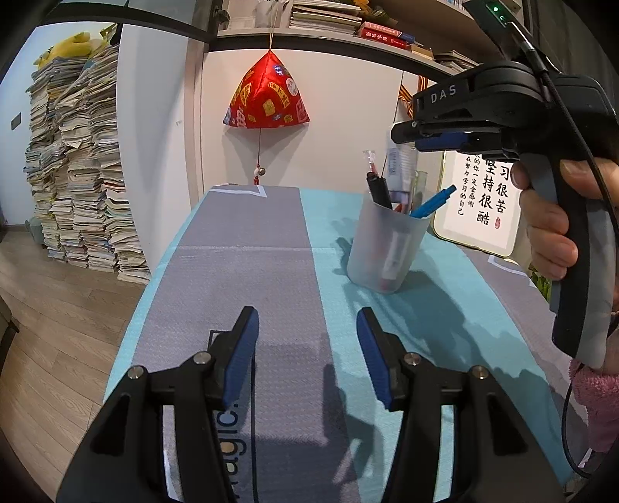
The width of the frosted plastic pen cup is 2.5 inches.
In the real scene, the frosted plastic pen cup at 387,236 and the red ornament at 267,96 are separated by 14.2 inches, point to point.
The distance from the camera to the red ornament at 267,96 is 14.8 inches.
